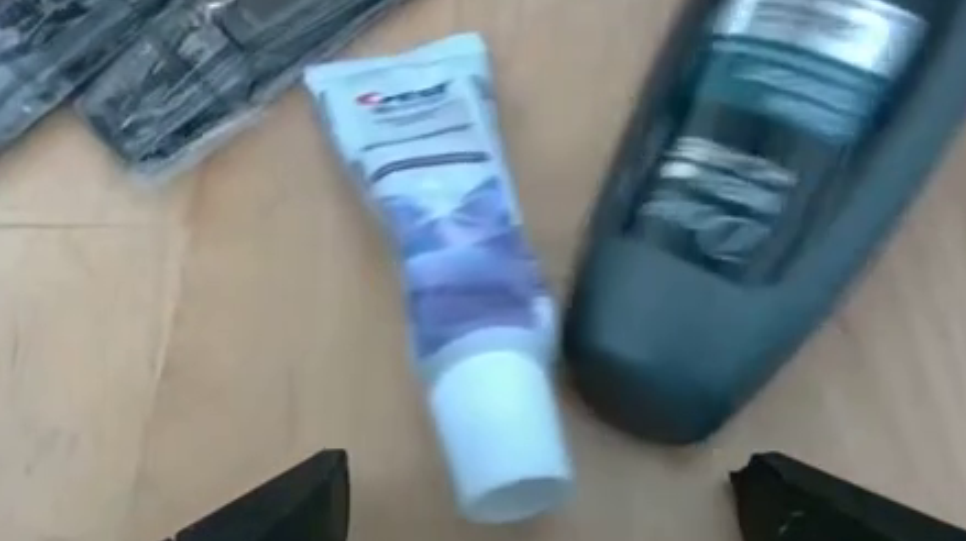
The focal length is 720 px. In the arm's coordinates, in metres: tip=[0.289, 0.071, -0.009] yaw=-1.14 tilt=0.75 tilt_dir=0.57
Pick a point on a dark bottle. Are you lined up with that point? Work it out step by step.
Dark bottle: at (826, 20)
Going straight down, the gripper lands at: (537, 482)
Gap right in the image ~ 0.041 m
Gap up in the image ~ 0.053 m
Image right, in the arm's axes = (cos(yaw), sin(yaw)) = (cos(-1.14), sin(-1.14)) = (0.418, -0.909)
Image up, in the arm's axes = (-sin(yaw), cos(yaw)) = (0.909, 0.418)
Move = gap right * image right + gap up * image up = 0.041 * (0.418, -0.909) + 0.053 * (0.909, 0.418) = (0.065, -0.015) m
Goal = tip + move = (0.289, 0.071) + (0.065, -0.015) = (0.354, 0.056) m
Distance to move = sqrt(0.065**2 + (-0.015)**2) = 0.067 m
Lined up (within 0.02 m)? 0.067 >= 0.02, so no
